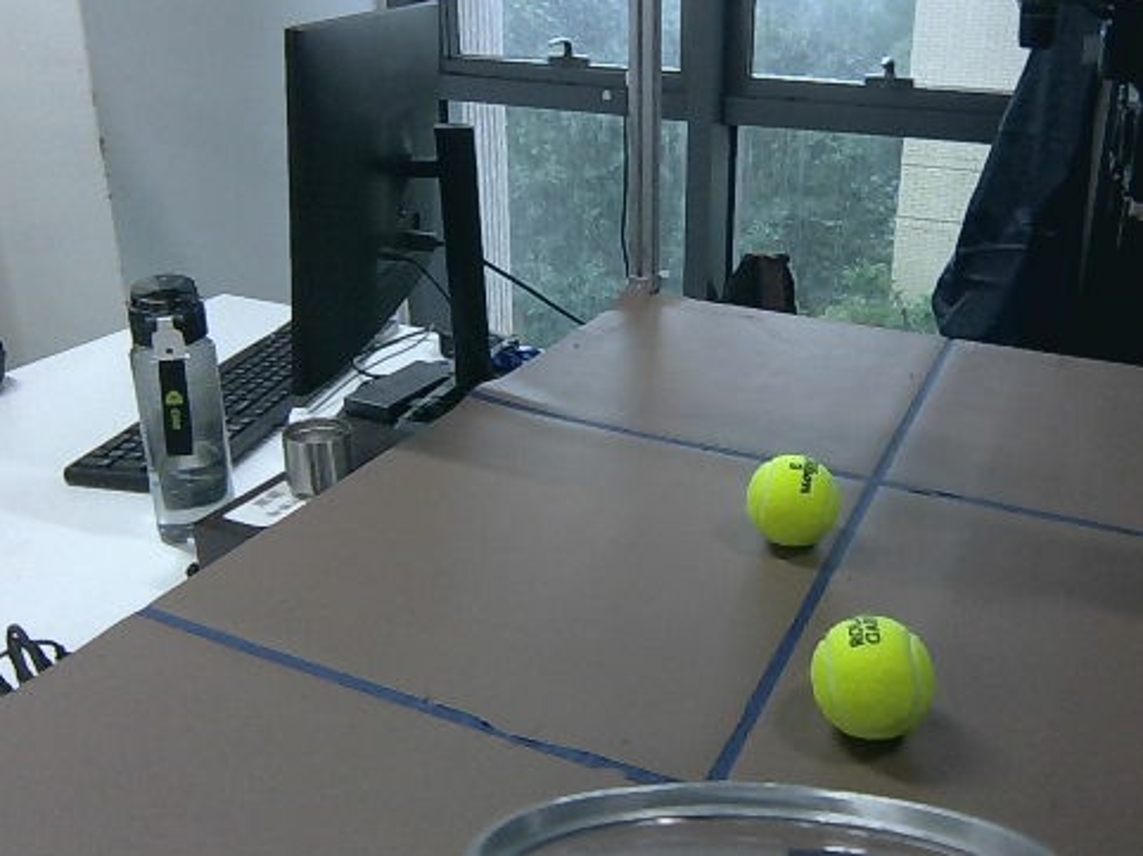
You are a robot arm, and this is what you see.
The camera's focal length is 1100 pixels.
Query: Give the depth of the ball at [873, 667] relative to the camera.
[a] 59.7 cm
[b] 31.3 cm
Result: a
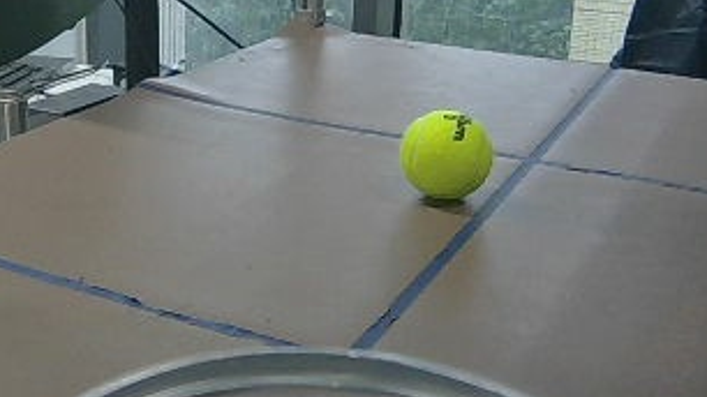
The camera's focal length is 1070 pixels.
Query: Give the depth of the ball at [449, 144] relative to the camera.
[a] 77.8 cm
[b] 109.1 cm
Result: a
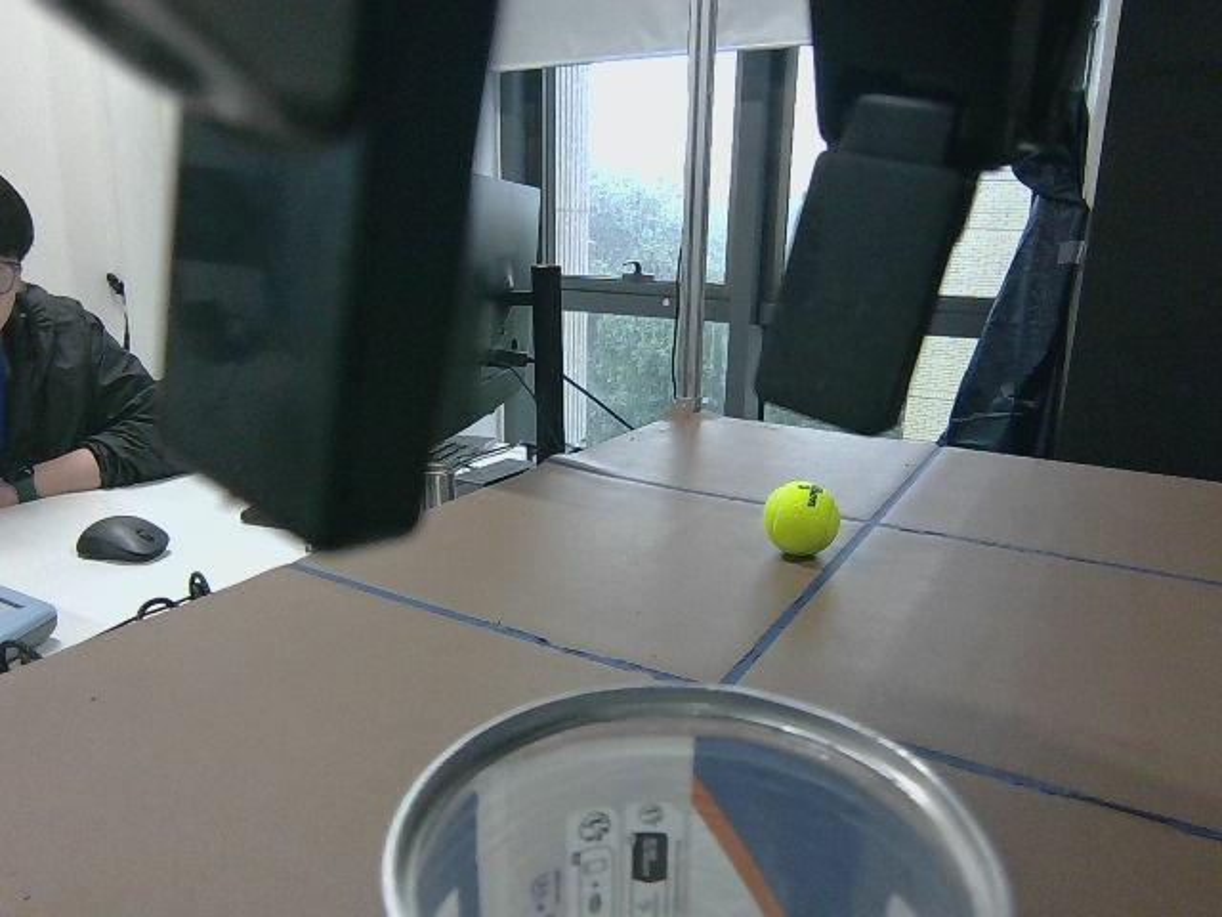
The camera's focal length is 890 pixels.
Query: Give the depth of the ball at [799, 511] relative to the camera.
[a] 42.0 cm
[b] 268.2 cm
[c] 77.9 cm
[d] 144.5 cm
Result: c
